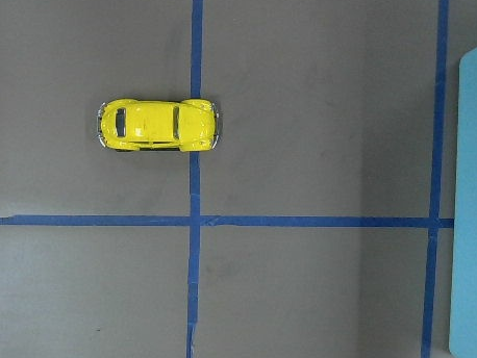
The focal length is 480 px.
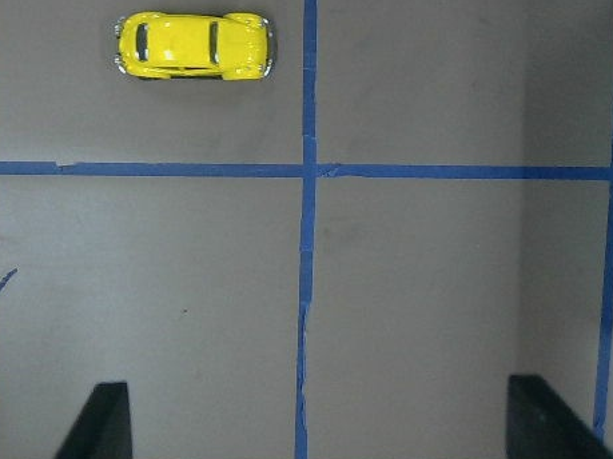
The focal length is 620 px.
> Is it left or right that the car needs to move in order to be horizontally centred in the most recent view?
right
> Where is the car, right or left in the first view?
left
